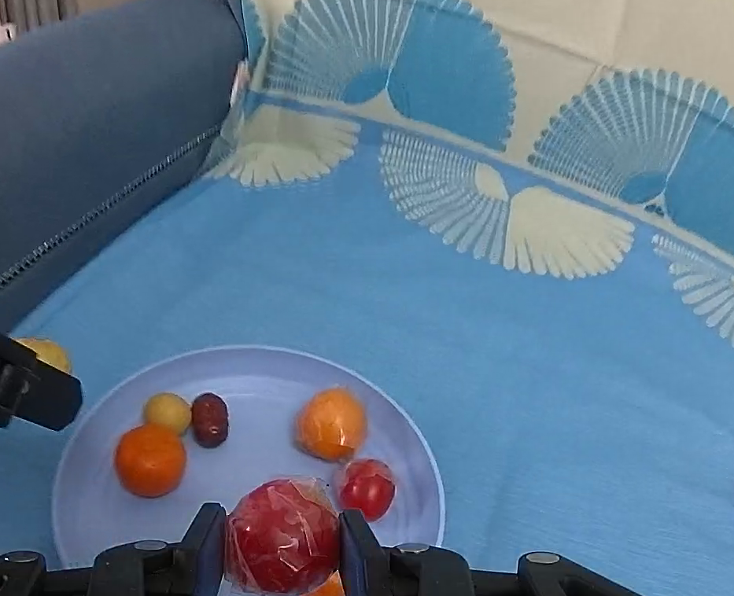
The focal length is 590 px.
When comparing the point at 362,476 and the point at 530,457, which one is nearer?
the point at 362,476

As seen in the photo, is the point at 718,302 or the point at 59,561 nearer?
the point at 59,561

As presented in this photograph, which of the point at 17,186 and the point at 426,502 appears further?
the point at 17,186

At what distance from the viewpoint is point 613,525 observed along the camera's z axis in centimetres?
31.7

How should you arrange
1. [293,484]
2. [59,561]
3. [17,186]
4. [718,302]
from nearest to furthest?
[293,484], [59,561], [17,186], [718,302]

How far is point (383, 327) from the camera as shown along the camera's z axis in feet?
1.404

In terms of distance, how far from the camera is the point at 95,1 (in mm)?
887

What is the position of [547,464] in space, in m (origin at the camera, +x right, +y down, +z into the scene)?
(0.116, 0.100, 0.348)

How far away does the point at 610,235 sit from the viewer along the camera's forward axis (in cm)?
56.4

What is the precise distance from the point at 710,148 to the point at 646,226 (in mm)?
114

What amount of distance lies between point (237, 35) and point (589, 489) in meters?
0.548

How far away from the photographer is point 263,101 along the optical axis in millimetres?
618

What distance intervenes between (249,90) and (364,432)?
1.438 ft

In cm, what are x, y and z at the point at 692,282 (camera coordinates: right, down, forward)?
(32.8, -2.6, 52.9)

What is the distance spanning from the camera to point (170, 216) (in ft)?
1.569

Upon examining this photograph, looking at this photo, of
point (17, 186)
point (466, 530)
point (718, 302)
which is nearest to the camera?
point (466, 530)

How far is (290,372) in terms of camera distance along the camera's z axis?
354mm

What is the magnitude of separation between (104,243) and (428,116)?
0.350 m

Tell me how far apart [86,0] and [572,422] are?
3.378 feet

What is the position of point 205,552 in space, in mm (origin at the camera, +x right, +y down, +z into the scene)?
(-31, 50, 105)

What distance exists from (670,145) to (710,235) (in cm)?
10.5

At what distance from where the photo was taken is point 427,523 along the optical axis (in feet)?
0.931

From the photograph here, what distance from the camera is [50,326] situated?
13.97 inches
